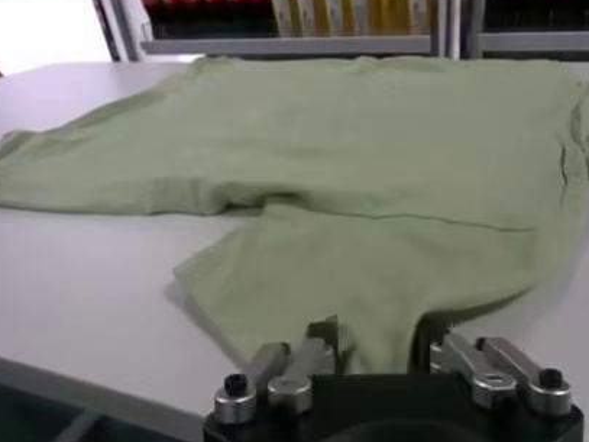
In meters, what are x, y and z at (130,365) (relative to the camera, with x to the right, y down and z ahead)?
(-0.075, 0.067, 0.235)

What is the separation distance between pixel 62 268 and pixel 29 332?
0.055 meters

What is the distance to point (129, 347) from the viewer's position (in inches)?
9.63

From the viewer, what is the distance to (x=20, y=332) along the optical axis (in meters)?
0.269

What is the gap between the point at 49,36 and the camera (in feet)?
8.612

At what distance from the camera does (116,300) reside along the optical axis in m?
0.277

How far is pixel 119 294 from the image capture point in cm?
28.1

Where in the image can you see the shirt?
(375, 160)

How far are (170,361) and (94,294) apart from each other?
77mm

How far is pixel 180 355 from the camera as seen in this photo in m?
0.234

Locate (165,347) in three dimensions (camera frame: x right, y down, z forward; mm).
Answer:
(-60, 60, 240)

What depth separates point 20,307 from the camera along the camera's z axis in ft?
0.931

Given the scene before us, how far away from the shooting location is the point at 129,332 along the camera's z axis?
0.824 ft
